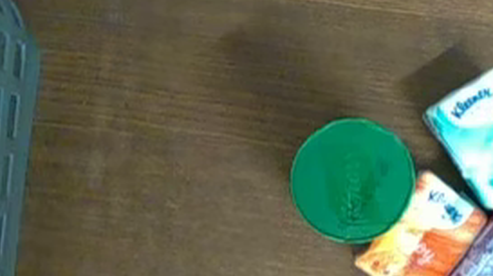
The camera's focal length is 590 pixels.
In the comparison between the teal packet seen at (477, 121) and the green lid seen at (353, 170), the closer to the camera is the green lid.
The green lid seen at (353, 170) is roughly 6.4 cm across.
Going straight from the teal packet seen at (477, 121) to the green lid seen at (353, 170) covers 10.0 cm.
